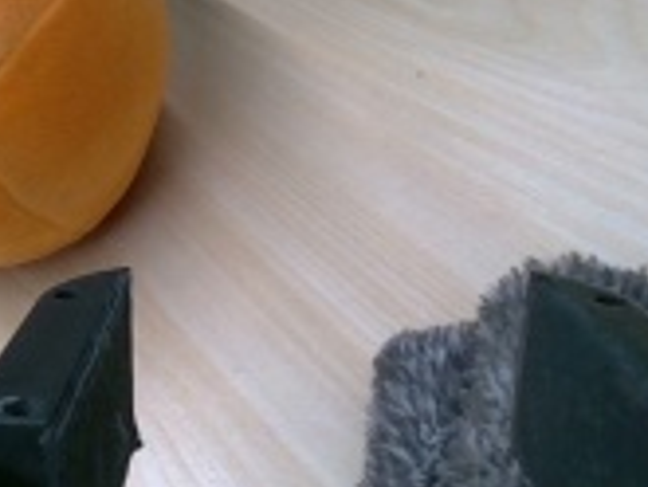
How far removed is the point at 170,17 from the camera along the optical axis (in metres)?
0.310

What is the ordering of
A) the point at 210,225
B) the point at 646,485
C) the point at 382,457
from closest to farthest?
the point at 646,485
the point at 382,457
the point at 210,225

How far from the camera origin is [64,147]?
0.687 ft

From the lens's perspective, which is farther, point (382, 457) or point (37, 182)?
point (37, 182)

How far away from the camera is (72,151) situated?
0.212 m

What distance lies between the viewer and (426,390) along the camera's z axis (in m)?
0.172

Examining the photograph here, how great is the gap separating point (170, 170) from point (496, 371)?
14.7 centimetres

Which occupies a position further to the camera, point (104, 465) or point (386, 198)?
point (386, 198)

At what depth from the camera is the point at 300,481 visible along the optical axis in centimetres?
19.0

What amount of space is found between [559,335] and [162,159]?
0.634 ft

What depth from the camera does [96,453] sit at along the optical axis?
83 mm

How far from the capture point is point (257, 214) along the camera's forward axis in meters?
0.241

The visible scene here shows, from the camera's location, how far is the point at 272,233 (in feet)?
0.771

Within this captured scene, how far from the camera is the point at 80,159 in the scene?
0.705ft

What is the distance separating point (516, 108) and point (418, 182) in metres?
0.033

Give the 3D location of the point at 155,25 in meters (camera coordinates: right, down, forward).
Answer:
(-0.046, -0.058, 0.228)

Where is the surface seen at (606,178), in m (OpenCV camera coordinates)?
(0.066, -0.015, 0.210)

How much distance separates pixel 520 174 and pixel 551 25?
5.2 centimetres

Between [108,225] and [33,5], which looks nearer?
[33,5]

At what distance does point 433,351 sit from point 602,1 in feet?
0.407

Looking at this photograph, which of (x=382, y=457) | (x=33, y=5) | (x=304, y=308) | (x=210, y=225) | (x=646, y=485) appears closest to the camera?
(x=646, y=485)

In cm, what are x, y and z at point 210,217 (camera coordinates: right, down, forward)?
(-3.3, -0.7, 24.6)

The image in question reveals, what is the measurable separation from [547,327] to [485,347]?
0.058 metres
